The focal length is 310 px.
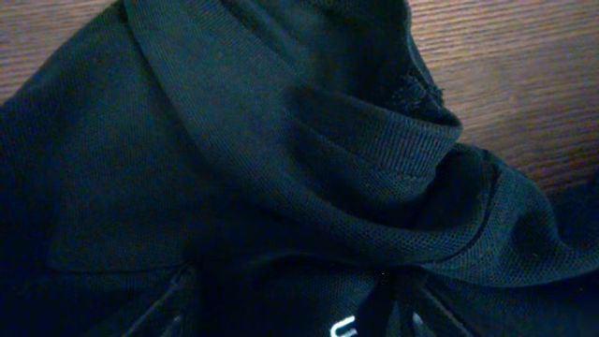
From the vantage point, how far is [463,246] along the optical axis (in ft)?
0.29

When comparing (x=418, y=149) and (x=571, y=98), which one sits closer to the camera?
(x=418, y=149)

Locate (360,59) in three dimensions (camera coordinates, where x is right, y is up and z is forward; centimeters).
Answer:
(2.2, 4.1, 11.2)

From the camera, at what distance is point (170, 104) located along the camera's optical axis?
0.345 feet

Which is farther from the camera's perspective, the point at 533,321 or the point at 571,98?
the point at 571,98

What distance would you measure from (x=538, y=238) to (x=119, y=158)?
139 mm

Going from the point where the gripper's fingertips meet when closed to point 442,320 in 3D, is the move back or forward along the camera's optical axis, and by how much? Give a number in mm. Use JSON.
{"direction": "back", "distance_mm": 29}

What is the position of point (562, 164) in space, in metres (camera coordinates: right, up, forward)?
(0.099, 0.002, 0.114)

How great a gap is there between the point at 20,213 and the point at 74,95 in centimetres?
4.1

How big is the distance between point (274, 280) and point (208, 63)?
77 mm

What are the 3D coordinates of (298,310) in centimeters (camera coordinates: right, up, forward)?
(-0.1, -4.3, 9.3)

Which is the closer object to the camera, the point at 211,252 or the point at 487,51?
the point at 211,252

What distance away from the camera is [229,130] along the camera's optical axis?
0.10 meters

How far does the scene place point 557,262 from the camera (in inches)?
3.60

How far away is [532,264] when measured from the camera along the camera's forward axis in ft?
0.30

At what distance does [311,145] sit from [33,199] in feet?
0.30

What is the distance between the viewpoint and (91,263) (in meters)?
0.10

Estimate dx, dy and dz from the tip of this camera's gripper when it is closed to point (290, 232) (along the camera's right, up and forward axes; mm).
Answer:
(-2, 13, 3)

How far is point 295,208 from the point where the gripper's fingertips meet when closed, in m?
0.02

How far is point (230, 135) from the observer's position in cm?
10.1

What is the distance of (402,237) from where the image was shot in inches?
3.40

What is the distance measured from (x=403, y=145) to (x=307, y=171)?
3.1 centimetres

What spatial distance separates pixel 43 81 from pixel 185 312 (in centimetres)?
8.8

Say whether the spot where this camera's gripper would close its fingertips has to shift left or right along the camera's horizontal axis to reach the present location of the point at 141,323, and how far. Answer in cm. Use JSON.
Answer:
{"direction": "left", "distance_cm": 3.2}

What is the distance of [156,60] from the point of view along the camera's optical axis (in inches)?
4.11
